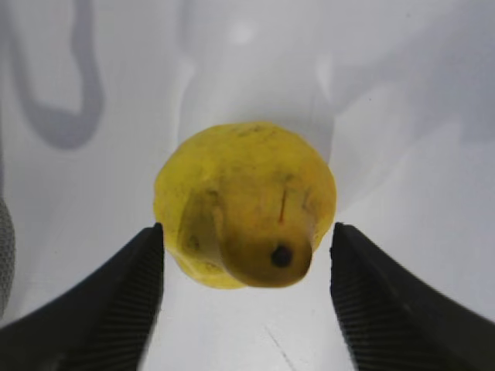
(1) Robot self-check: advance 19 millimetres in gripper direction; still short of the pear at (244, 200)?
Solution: nope
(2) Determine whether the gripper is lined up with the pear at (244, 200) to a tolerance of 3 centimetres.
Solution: yep
